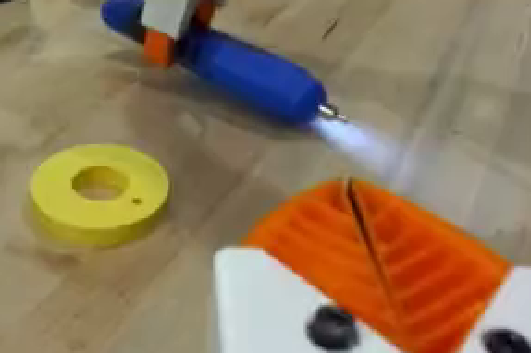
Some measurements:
To pick up the yellow disc at x=100, y=183, how wide is it across?
1. 1.7 inches
2. 0.9 inches
3. 3.3 inches
4. 6.5 inches
-> 3. 3.3 inches
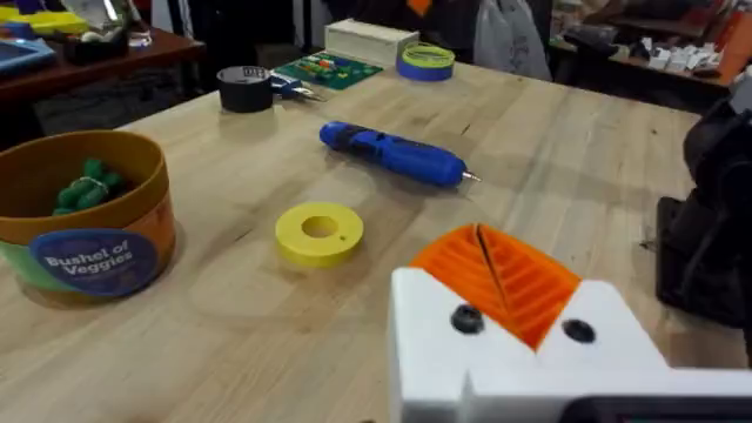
To pick up the blue screwdriver at x=424, y=162, how wide is it across?
1. 1.1 inches
2. 2.5 inches
3. 1.7 inches
-> 3. 1.7 inches
